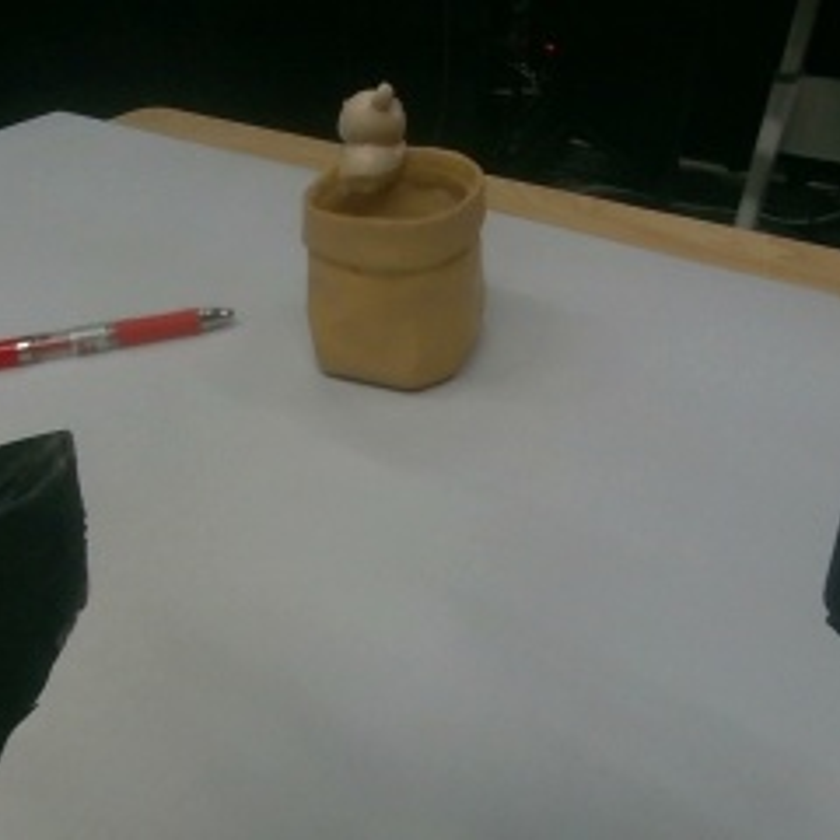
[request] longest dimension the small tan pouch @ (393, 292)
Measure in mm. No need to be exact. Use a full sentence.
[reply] A ruler laid along the small tan pouch @ (393, 292) would read about 119 mm.
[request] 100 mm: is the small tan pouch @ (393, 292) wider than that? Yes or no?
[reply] no
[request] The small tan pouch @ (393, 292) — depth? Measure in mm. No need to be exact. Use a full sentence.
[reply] Measured from the camera, the small tan pouch @ (393, 292) is 284 mm away.
